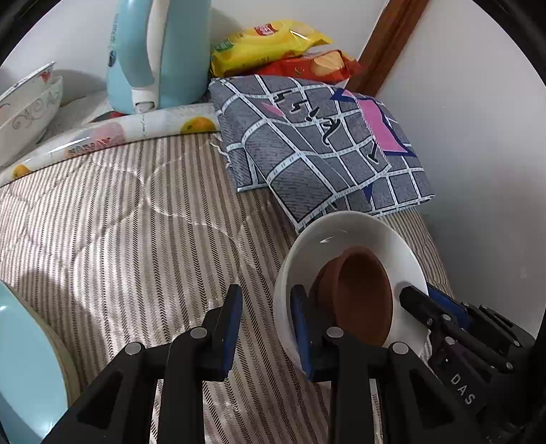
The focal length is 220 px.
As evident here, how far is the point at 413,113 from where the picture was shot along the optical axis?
0.347 metres

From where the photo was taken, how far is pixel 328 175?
164mm

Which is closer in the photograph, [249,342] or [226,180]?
[249,342]

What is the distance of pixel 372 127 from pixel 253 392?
303 mm

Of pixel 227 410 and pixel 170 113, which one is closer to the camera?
pixel 227 410

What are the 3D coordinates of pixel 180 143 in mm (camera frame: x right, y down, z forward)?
(-100, -87, 215)

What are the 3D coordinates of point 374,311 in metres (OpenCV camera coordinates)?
(0.063, 0.054, 0.118)

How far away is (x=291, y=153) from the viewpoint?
6.31 inches

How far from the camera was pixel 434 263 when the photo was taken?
238 mm

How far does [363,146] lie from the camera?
0.780 feet

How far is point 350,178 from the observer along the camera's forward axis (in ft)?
0.709

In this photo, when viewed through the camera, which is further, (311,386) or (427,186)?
(427,186)

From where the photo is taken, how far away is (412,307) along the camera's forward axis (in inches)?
4.95

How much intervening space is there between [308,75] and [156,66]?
182 mm

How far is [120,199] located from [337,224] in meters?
0.182

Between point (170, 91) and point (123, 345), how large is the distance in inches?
10.10

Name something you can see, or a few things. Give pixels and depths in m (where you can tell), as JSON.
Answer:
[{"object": "light blue plate", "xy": [19, 362]}, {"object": "light blue kettle", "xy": [155, 48]}, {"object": "folded grey checked cloth", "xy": [323, 141], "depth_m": 0.218}, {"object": "white bowl", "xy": [355, 237], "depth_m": 0.144}, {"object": "small brown clay bowl", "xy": [362, 298], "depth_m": 0.122}]

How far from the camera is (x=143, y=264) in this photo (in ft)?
0.470
